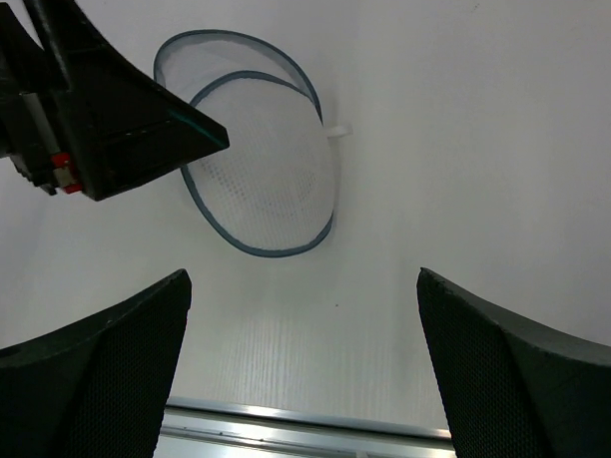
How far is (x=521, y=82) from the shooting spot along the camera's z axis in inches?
14.84

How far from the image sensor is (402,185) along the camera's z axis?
0.37 m

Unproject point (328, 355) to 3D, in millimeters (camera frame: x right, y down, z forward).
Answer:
(20, 110, 339)

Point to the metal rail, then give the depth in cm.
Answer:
[310,430], 32.4 cm

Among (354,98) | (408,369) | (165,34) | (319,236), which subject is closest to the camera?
(408,369)

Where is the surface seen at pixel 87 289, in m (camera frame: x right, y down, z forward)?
(-0.229, 0.064, 0.409)

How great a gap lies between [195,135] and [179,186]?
0.730 ft

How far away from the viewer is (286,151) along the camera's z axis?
324 mm

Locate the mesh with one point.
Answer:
(266, 170)

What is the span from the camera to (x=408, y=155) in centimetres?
37.8

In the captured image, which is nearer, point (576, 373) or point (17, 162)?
point (576, 373)

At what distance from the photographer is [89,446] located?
0.08 m

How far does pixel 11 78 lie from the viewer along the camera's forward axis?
0.552 feet

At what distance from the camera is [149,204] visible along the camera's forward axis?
1.391 feet

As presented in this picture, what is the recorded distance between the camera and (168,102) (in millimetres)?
201

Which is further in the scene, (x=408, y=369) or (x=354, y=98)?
(x=354, y=98)

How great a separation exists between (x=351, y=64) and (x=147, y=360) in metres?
0.40

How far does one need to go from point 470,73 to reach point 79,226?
45.1 centimetres

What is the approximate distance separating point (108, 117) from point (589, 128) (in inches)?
15.40
